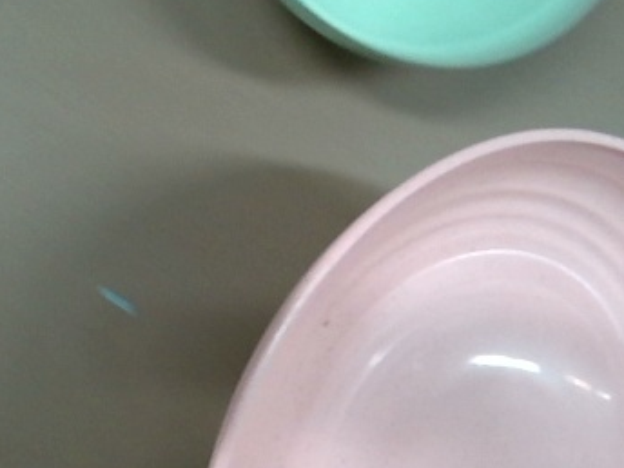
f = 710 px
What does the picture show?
A close view of part of a pink dish and the edge of a mint green one on a grey-brown surface, with a small blue mark to the left.
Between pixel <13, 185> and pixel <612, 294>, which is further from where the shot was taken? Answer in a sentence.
Of pixel <612, 294> and pixel <13, 185>, the more distant from the viewpoint is pixel <13, 185>.
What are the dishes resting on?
A grey-brown surface
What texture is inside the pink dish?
It has smooth, curved ridges along its inner side.
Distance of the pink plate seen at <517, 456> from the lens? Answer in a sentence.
The distance from the camera to the pink plate seen at <517, 456> is 7.7 inches.
